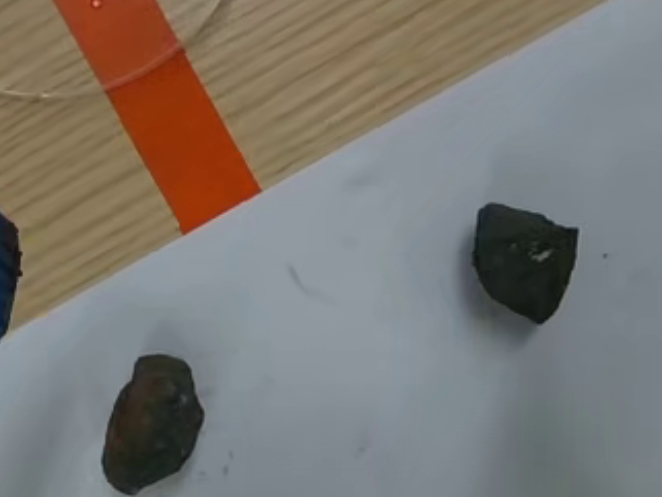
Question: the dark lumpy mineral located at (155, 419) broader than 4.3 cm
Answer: nope

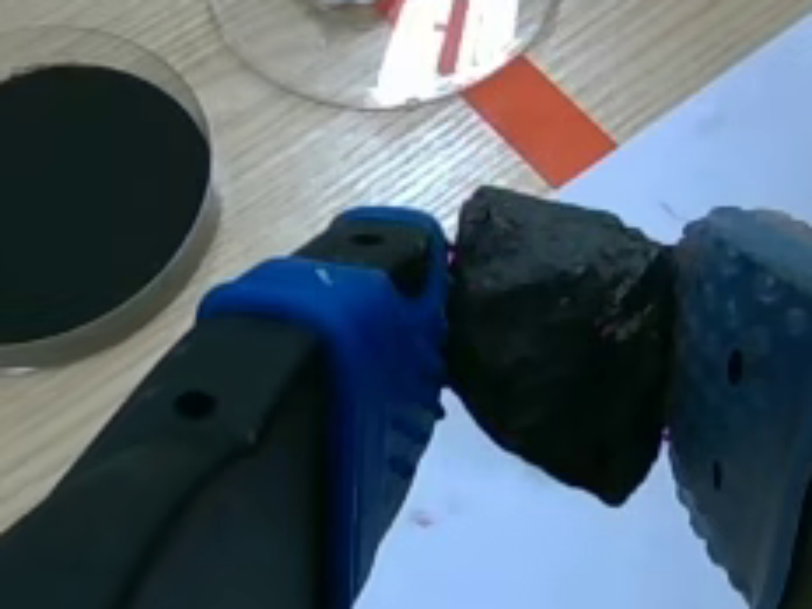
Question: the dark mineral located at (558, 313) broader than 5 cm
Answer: nope

